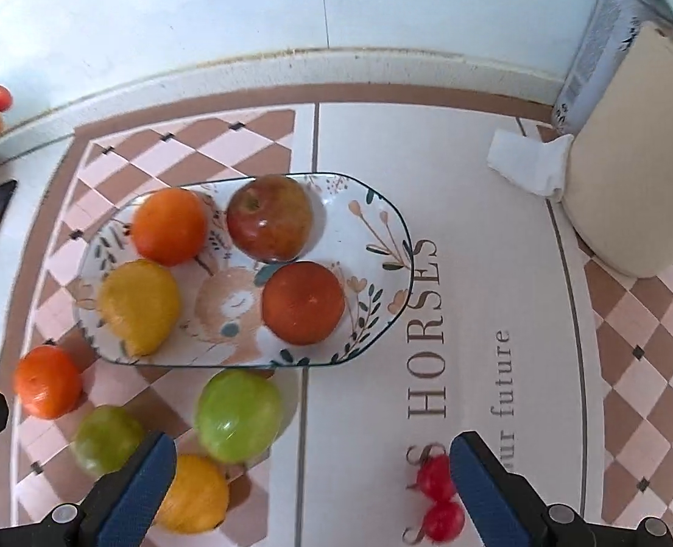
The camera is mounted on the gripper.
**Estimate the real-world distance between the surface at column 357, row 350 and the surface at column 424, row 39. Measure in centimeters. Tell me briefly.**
Straight-line distance, the surface at column 357, row 350 to the surface at column 424, row 39: 33.5 centimeters.

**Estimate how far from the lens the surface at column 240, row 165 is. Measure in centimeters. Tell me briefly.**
From the viewpoint of this photo, the surface at column 240, row 165 is 34.9 centimeters away.

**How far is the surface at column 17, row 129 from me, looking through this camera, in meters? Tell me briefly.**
The z-distance from the camera to the surface at column 17, row 129 is 0.375 meters.

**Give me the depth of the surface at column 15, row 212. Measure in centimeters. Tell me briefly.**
From the viewpoint of this photo, the surface at column 15, row 212 is 35.8 centimeters away.

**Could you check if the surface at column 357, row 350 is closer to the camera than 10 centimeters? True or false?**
False.

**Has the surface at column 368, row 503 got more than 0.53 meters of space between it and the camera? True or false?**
False.

